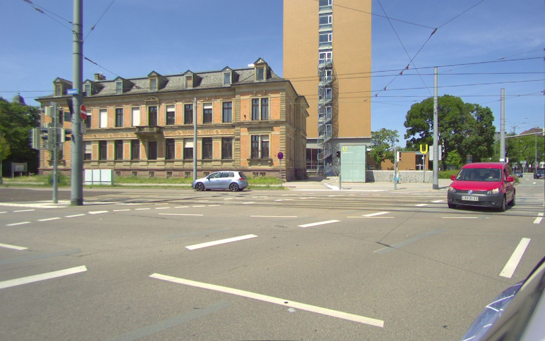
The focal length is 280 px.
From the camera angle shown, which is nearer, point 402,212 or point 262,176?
point 402,212

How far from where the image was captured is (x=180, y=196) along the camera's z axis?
16092mm

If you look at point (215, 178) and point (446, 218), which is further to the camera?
point (215, 178)

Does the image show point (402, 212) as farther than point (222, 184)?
No

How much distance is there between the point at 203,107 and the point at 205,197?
2187cm

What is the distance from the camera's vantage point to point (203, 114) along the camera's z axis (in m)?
35.0

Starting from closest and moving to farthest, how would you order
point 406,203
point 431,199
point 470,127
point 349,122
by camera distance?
point 406,203
point 431,199
point 349,122
point 470,127

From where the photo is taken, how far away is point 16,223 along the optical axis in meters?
7.68

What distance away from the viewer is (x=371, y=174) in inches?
1392

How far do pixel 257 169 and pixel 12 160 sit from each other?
42.0 m

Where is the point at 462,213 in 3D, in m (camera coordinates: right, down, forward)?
(6.43, 1.48, 9.33)

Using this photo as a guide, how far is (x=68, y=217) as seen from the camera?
8.40 metres

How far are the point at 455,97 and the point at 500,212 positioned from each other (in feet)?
239

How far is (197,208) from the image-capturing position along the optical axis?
1063cm

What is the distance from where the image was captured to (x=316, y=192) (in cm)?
1888

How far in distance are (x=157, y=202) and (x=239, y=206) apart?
13.9 ft

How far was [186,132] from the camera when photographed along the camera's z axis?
35185 millimetres

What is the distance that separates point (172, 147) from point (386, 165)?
4328 centimetres

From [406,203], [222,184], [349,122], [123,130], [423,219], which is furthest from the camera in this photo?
[349,122]

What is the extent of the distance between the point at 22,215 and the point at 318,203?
1058 cm

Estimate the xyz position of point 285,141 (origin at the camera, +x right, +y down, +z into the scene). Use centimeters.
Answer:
(183, -271, 3127)

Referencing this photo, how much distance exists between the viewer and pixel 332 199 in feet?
45.4

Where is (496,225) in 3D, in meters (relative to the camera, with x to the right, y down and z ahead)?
(5.82, 1.42, 7.22)
